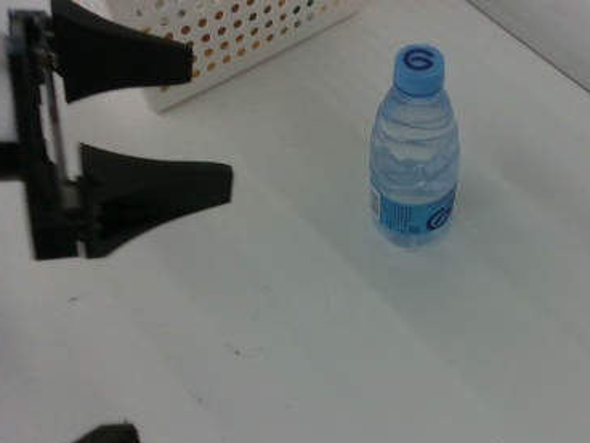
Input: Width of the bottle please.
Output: About 2.4 in
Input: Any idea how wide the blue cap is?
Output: About 1.2 in
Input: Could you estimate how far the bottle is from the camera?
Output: About 19.1 in
